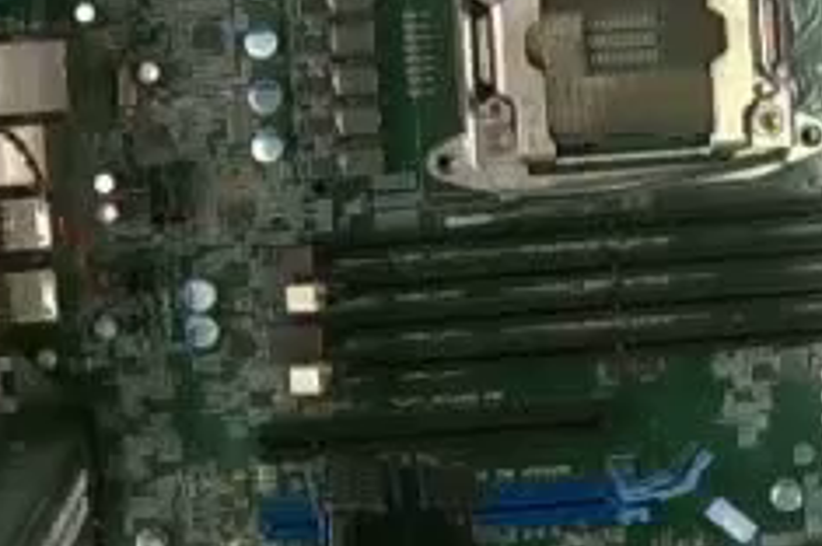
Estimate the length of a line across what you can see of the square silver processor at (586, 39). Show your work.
Real size ≈ 8.4 cm
Edge pixels: (459, 48), (787, 27)
Size in pixels = sqrt((787 - 459)^2 + (48 - 27)^2) = 329 px
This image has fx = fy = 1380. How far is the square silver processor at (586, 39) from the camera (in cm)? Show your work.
Distance = focal length * real size / size in pixels = 1380 * 8.4 / 329 = 35.2 cm
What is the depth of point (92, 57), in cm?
35.2
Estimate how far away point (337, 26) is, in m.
0.348
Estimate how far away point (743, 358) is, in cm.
35.6
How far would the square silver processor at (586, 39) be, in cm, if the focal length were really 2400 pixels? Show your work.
Distance = focal length * real size / size in pixels = 2400 * 8.4 / 329 = 61.3 cm
